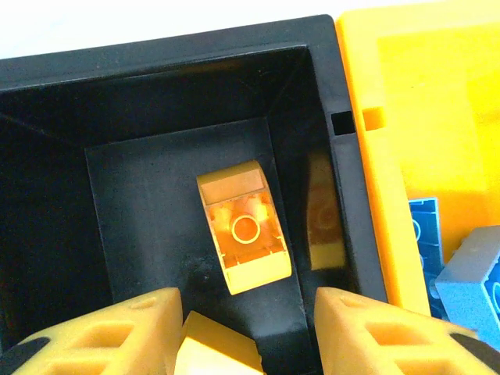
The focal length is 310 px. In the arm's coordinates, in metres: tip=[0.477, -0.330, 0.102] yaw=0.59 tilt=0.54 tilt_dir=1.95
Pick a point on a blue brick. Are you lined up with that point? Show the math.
Blue brick: pixel (467, 284)
Going straight down, the gripper lands at: (234, 272)
Error right in the picture ≈ 0.097 m
Error up in the picture ≈ -0.004 m
Picture right, in the arm's axes = (cos(yaw), sin(yaw)) = (cos(0.59), sin(0.59)) = (0.831, 0.556)
Picture up, in the arm's axes = (-sin(yaw), cos(yaw)) = (-0.556, 0.831)
Move = error right × picture right + error up × picture up = 0.097 × (0.831, 0.556) + (-0.004) × (-0.556, 0.831) = (0.083, 0.051) m
New position = tip + move = (0.477, -0.330) + (0.083, 0.051) = (0.560, -0.279) m
Length of the move = √(0.083² + 0.051²) = 0.097 m
Lined up (within 0.02 m)? 0.097 ≥ 0.02, so no
